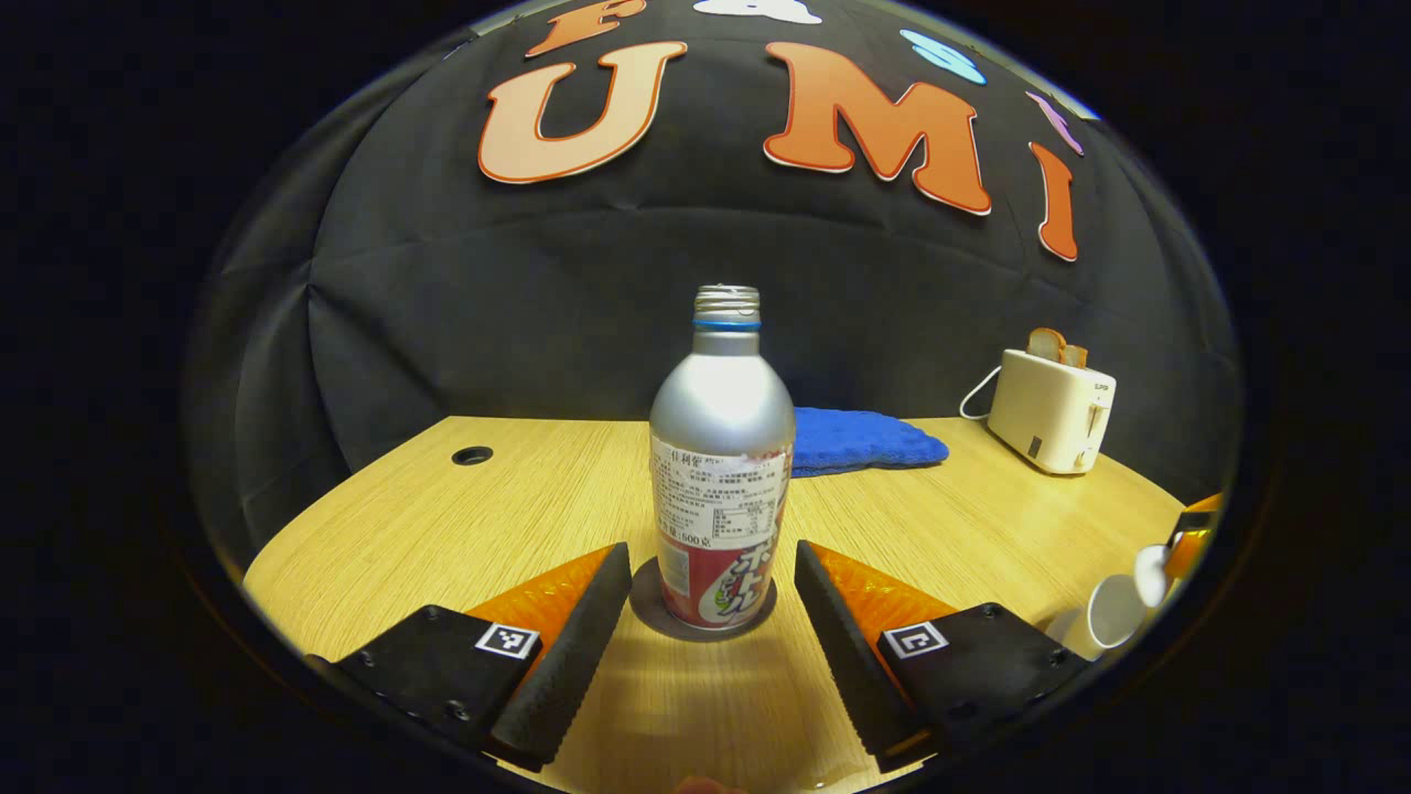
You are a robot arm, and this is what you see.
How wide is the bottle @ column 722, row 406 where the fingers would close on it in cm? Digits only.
5
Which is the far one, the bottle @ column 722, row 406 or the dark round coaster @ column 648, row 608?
dark round coaster
